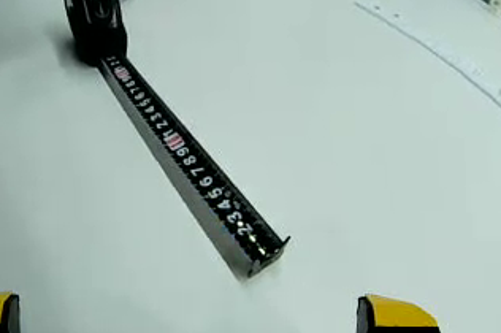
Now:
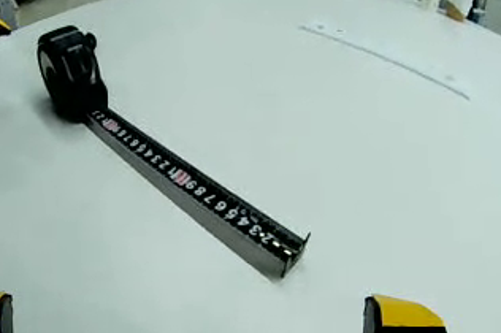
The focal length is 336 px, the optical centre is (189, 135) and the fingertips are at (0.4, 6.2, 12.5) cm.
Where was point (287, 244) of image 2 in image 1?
[263, 242]
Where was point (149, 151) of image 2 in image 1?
[151, 107]
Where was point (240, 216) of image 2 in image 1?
[222, 198]
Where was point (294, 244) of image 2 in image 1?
[270, 244]
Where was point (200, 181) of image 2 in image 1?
[193, 149]
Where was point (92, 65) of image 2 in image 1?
[113, 10]
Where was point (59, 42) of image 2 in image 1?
out of view
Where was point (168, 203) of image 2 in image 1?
[157, 168]
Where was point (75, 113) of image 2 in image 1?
[90, 56]
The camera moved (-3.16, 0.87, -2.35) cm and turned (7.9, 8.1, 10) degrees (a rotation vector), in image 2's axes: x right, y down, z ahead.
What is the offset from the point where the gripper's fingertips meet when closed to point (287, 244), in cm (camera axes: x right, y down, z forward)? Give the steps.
Match in image 1: (263, 242)
Lens distortion: noticeable, but triangulation still works here
Without the rotation = (263, 242) rotated by (-7.9, -8.1, -10) degrees = (239, 281)
Shift in x = 239 - 287 = -48 px
Pixels from centre = 239 - 189 = 50 px
Depth = (focal length × move right - pixels from centre × move ahead) / shift = (336 × (-3.16) - 50 × (-2.35)) / (-48) = (-1061.76 - (-117.5)) / (-48) = -944.26 / (-48) = 19.7 cm
Right of the camera ≈ 6.1 cm
Down from the camera ≈ 6.8 cm
From the fingertips = (right, down, depth) - fingertips = (6.1, 6.8, 19.7) - (0.4, 6.2, 12.5) = (5.7, 0.6, 7.2) cm
Between the fingers? no
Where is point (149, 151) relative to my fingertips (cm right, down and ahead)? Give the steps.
Match in image 1: (151, 107)
Lens distortion: small
Without the rotation = (151, 107) rotated by (-7.9, -8.1, -10) degrees = (102, 165)
Shift in x = 102 - 149 = -47 px
Pixels from centre = 102 - 189 = -87 px
Depth = (focal length × move right - pixels from centre × move ahead) / shift = (336 × (-3.16) - (-87) × (-2.35)) / (-47) = (-1061.76 - 204.45) / (-47) = -1266.21 / (-47) = 26.9 cm
Right of the camera = (x - centre x) × depth / focal length = (149 - 189) × 26.9 / 336 = -3.2 cm
Down from the camera = (y - centre y) × depth / focal length = (151 - 135) × 26.9 / 336 = 1.3 cm
From the fingertips = (right, down, depth) - fingertips = (-3.2, 1.3, 26.9) - (0.4, 6.2, 12.5) = (-3.6, -4.9, 14.4) cm
Between the fingers? no
